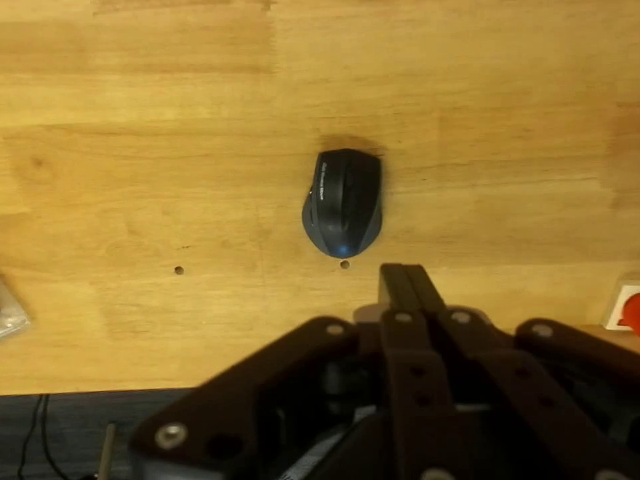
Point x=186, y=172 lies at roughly forty-two centimetres from the camera.
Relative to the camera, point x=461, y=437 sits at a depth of eight centimetres.
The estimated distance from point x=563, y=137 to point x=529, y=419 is thirty-nine centimetres.
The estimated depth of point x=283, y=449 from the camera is eleven centimetres.
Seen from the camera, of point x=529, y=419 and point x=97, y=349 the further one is point x=97, y=349.
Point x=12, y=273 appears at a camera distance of forty-seven centimetres.
